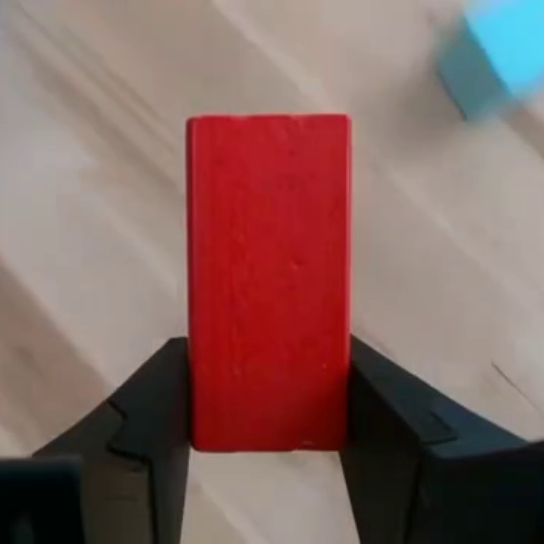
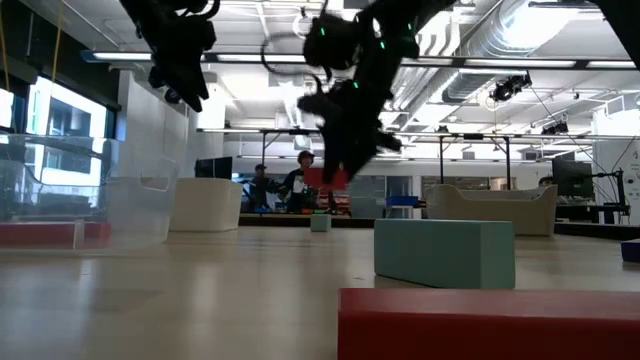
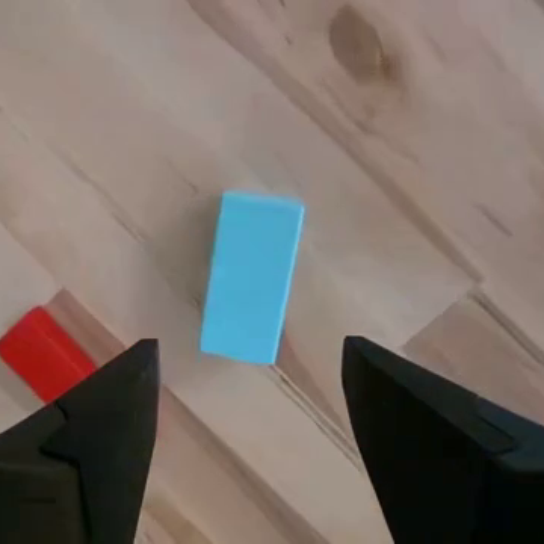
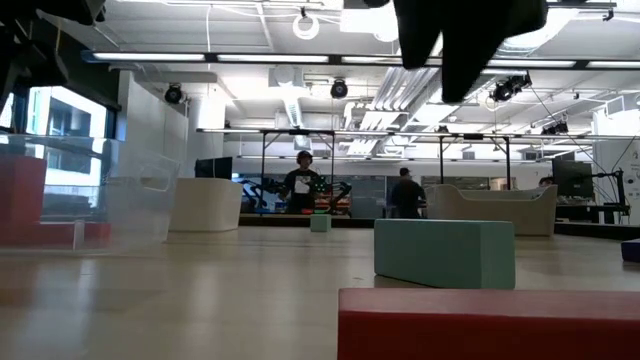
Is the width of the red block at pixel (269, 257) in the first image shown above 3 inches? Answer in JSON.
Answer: {"result": false}
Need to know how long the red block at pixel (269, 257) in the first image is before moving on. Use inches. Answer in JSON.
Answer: {"result_in": 2.4}
